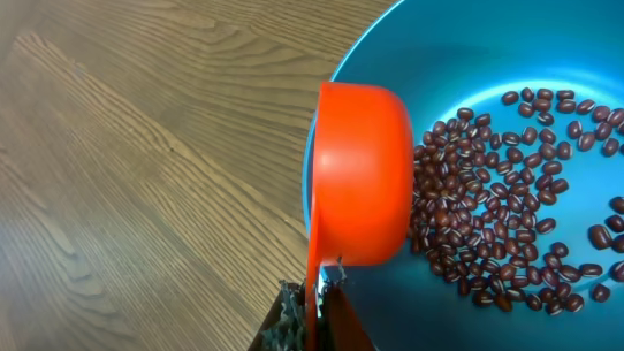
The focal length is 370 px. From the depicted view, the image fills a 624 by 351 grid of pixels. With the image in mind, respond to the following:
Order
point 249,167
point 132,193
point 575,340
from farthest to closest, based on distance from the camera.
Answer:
point 132,193, point 249,167, point 575,340

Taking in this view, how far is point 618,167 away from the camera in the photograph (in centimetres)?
15.7

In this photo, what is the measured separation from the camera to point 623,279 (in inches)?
5.78

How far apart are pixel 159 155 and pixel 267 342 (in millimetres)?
346

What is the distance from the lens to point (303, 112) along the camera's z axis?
0.300 metres

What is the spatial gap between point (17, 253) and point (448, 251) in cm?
50.9

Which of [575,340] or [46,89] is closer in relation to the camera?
[575,340]

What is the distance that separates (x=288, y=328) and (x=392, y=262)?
121 mm

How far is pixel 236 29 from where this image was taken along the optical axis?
0.368m

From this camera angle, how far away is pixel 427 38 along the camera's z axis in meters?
0.170

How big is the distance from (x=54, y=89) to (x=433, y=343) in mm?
591

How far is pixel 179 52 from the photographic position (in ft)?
1.328

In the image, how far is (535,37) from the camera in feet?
0.533

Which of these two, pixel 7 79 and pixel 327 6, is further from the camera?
pixel 7 79

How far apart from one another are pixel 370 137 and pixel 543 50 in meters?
0.120

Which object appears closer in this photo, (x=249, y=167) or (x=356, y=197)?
(x=356, y=197)

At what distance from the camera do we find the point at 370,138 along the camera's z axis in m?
0.103

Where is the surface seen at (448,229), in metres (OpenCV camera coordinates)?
(0.067, 0.027, 0.183)

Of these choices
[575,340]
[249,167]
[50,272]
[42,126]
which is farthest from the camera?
[42,126]

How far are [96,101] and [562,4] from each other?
48.6 centimetres

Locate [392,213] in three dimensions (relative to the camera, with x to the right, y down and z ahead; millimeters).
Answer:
(22, 11, 104)

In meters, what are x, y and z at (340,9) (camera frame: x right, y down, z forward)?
(0.024, -0.139, 0.310)

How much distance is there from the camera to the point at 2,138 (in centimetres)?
56.9
